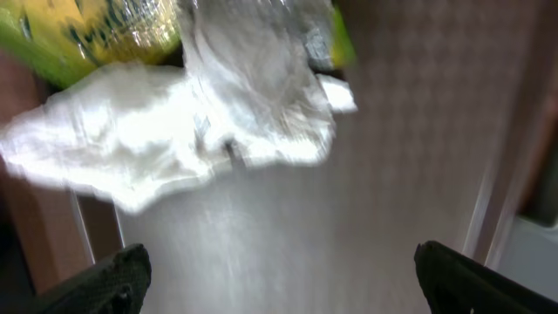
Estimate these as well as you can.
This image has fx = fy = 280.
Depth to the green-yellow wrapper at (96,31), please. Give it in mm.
The depth is 115 millimeters.
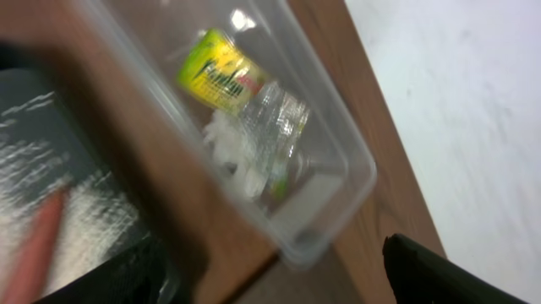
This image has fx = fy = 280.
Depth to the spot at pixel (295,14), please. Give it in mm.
The depth is 362 millimeters.
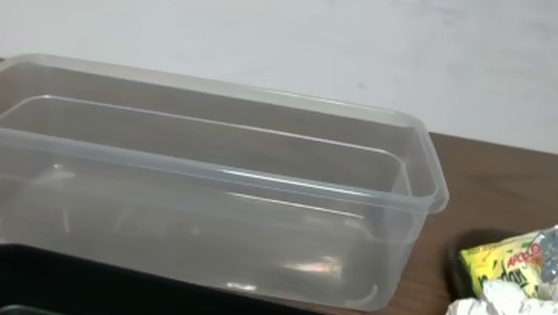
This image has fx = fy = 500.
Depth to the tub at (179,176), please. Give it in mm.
The depth is 304 millimeters.
